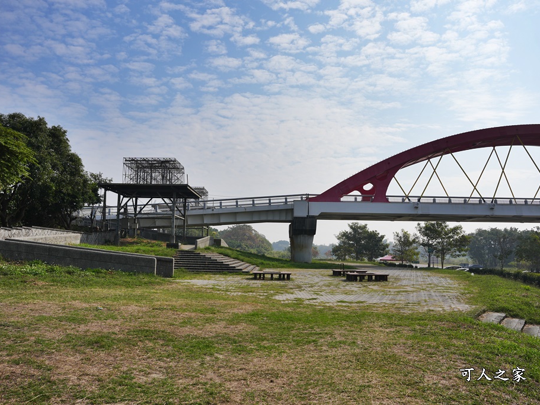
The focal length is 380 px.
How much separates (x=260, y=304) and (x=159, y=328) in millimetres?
4099

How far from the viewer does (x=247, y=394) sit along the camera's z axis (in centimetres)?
487

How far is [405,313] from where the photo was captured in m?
10.3

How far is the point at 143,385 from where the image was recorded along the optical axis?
5011mm

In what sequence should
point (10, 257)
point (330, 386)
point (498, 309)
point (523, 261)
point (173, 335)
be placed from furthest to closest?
point (523, 261), point (10, 257), point (498, 309), point (173, 335), point (330, 386)

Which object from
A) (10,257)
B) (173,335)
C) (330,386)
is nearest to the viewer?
(330,386)

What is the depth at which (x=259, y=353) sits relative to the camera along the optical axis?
6.39 meters

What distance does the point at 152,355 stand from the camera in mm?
6104

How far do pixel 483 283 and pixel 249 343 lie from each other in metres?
17.5

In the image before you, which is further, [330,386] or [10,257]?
[10,257]

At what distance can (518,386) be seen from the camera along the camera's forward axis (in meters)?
5.41

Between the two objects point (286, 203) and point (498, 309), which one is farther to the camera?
point (286, 203)

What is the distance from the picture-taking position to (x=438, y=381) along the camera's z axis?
214 inches

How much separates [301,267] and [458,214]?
20.0 metres

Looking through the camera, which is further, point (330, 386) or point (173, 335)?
point (173, 335)

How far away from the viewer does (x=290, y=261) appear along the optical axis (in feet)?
123

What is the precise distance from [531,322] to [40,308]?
1261 centimetres

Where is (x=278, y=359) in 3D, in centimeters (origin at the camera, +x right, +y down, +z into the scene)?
(14, 256, 616)

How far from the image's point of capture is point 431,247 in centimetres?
4864

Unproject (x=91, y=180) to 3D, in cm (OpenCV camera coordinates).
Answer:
(-1712, -209, 3615)

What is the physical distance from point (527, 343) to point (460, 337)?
47.8 inches

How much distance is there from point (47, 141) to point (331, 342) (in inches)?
1154

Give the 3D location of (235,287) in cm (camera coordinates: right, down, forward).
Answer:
(-141, 351, 1548)
